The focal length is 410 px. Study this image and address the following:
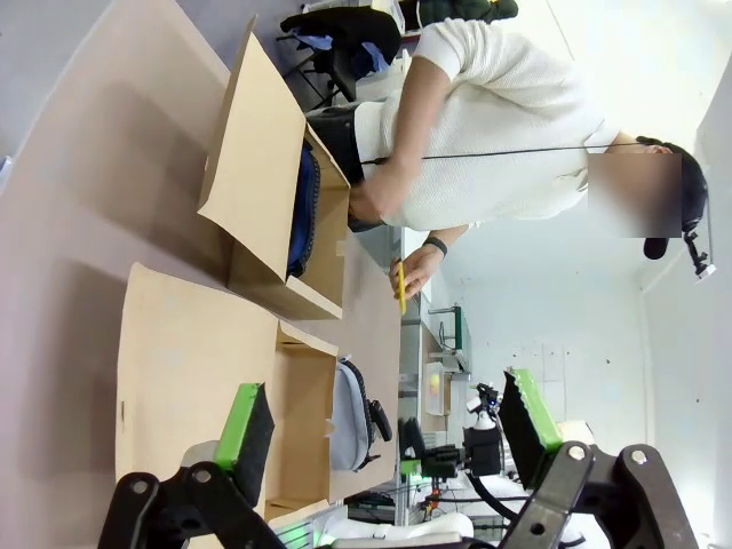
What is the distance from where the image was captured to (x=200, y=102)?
0.56 m

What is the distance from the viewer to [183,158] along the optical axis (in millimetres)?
520

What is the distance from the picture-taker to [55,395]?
28.8 cm

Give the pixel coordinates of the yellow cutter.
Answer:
(400,287)

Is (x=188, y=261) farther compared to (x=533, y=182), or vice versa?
(x=533, y=182)

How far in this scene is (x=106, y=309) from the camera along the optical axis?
14.49 inches

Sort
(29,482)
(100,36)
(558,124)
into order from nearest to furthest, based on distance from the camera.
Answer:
(29,482), (100,36), (558,124)

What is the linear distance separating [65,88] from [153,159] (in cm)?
15.6

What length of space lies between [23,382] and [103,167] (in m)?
0.24

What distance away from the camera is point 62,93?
0.31m

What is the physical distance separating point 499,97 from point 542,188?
223mm

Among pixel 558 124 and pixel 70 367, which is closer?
pixel 70 367

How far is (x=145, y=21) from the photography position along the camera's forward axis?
0.42 metres

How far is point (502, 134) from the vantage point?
30.78 inches

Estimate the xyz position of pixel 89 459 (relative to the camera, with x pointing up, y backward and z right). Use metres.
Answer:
(-0.165, -0.309, -0.250)

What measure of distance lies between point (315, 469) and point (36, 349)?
43.6cm

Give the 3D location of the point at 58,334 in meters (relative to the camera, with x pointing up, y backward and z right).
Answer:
(-0.046, -0.303, -0.267)

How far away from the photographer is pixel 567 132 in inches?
29.18
